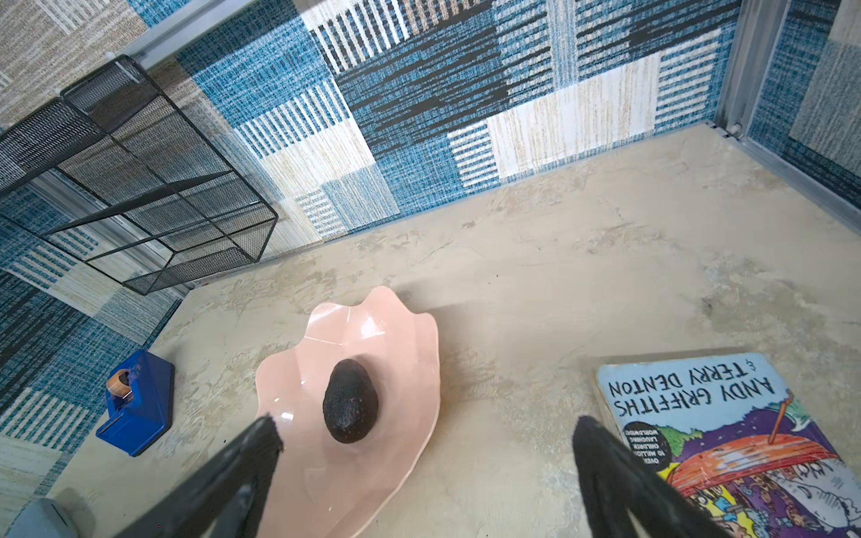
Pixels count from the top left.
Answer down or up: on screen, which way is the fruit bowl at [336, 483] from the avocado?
down
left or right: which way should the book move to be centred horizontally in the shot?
left
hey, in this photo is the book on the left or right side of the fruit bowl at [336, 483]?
right
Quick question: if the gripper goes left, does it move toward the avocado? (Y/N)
Y.
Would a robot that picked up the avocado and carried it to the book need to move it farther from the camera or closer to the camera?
closer
